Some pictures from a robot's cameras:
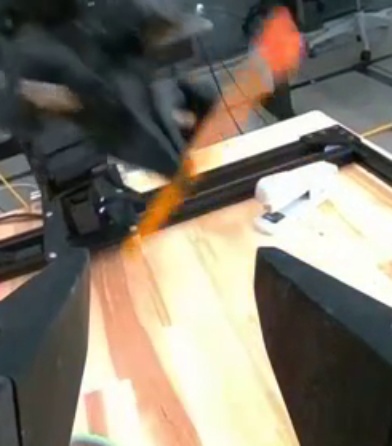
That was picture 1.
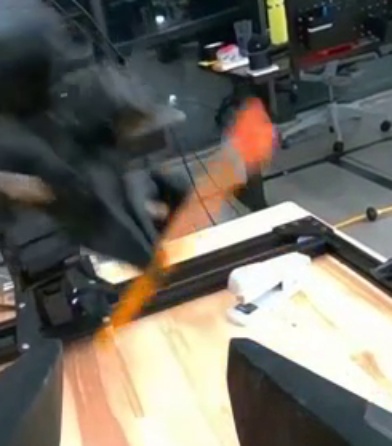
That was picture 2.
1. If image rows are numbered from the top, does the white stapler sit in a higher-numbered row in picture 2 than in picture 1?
yes
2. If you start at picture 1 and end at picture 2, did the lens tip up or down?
up
